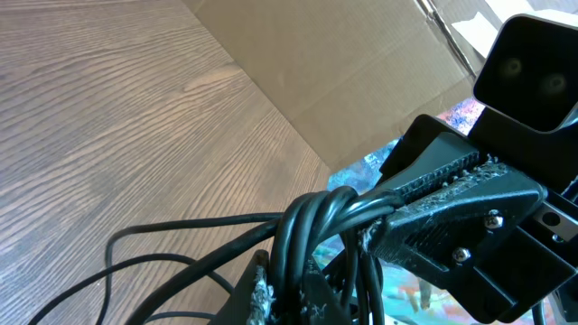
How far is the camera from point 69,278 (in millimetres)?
313

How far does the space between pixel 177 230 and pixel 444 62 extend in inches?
25.87

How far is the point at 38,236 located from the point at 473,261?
398mm

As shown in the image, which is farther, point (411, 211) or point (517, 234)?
point (517, 234)

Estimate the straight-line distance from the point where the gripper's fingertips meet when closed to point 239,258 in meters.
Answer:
0.422

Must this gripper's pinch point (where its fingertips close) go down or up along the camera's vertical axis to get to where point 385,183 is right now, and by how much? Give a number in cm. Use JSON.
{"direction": "up", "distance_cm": 2.5}

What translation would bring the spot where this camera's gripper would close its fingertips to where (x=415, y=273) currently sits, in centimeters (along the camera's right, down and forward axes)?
(5.6, 1.4, 3.2)

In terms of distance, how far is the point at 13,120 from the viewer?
347 millimetres

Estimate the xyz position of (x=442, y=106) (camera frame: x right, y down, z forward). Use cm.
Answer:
(37.2, -13.7, 71.4)

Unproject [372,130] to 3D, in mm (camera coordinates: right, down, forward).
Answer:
(223, -88, 793)

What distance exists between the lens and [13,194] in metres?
0.314

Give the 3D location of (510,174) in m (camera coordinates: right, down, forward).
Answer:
(0.098, 0.005, 0.129)

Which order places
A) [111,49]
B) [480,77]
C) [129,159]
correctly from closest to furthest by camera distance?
[480,77] → [129,159] → [111,49]

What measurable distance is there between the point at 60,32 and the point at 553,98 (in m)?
0.596

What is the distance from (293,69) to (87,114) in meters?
0.496

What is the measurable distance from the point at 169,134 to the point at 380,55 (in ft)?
1.668

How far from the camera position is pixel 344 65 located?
73.0cm

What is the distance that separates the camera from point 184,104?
0.575 m

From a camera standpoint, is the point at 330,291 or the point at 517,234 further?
the point at 517,234

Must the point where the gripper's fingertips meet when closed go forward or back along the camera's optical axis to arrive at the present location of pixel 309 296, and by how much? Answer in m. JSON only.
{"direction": "back", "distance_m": 0.029}

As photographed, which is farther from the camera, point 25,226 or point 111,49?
point 111,49

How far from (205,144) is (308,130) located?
36.2cm

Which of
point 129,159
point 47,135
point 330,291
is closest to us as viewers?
point 330,291

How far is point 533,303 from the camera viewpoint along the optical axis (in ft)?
0.429

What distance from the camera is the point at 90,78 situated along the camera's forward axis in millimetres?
449

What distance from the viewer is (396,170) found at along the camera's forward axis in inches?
7.32

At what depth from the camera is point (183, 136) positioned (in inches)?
20.95
